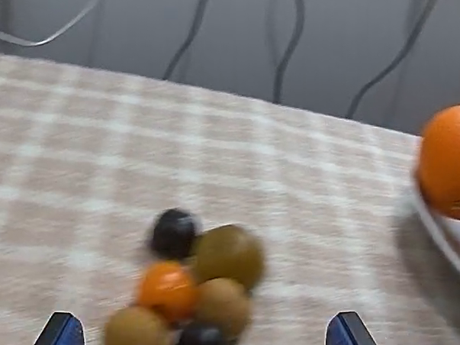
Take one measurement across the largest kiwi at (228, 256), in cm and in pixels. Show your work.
Physical span ≈ 3.3 cm
Endpoints: (194, 249), (264, 264)
Apparent span = √((264 - 194)² + (264 - 249)²) = 72 px
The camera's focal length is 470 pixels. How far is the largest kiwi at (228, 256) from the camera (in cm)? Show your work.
Depth = focal length × physical span / apparent span = 470 × 3.3 / 72 = 21.5 cm
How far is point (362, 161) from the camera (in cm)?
33.9
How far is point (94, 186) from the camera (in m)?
0.252
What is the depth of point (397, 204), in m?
0.305
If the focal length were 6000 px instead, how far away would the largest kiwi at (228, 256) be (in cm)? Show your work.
Depth = focal length × physical span / apparent span = 6000 × 3.3 / 72 = 275.0 cm
